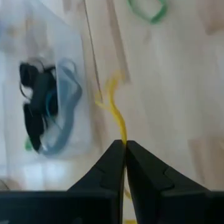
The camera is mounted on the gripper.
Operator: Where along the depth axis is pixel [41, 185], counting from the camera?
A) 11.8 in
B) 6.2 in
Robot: A
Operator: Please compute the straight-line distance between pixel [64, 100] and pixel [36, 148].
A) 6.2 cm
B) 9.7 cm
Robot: B
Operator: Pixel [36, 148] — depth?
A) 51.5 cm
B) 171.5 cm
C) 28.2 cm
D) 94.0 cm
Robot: C
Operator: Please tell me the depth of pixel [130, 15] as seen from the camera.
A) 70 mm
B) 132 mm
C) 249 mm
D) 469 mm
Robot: C
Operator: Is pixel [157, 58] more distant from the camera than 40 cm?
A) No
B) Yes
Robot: A
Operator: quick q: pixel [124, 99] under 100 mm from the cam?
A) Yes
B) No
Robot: B
